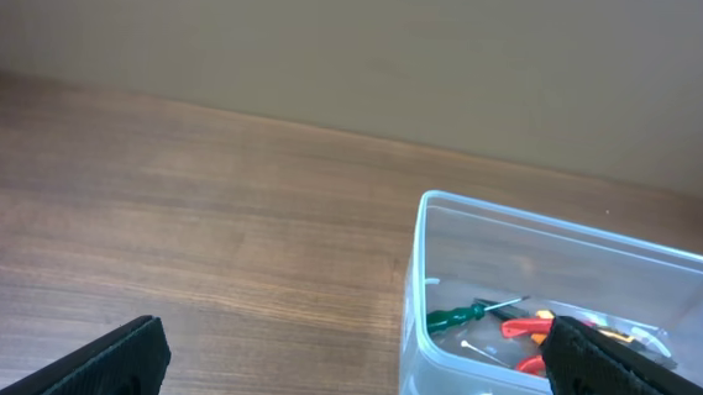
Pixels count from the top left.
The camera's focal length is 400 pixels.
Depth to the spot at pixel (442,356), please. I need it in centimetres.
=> Approx. 23.9 cm
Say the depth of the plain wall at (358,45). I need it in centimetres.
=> Approx. 58.4 cm
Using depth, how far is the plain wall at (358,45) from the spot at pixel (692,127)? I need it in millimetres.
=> Approx. 579 mm
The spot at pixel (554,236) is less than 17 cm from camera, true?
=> No
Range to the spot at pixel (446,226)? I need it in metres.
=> Approx. 0.393 m
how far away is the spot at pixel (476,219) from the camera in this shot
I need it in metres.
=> Approx. 0.386 m
